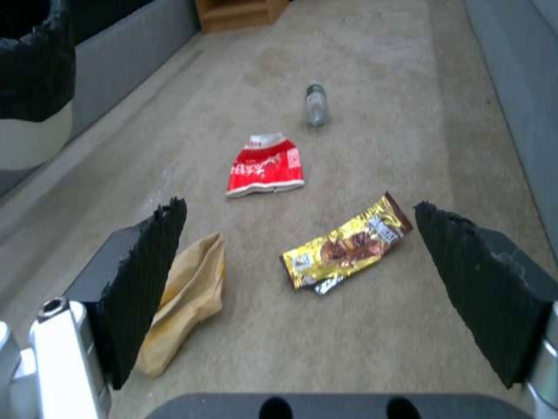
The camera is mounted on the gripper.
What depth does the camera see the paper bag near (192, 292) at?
The paper bag near (192, 292) sits about 0.409m away.
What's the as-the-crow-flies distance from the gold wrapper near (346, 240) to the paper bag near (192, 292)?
roughly 0.246m
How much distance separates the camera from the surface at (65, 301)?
Around 0.066m.
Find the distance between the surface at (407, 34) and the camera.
Roughly 0.985m.
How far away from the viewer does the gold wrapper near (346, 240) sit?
About 0.463m.
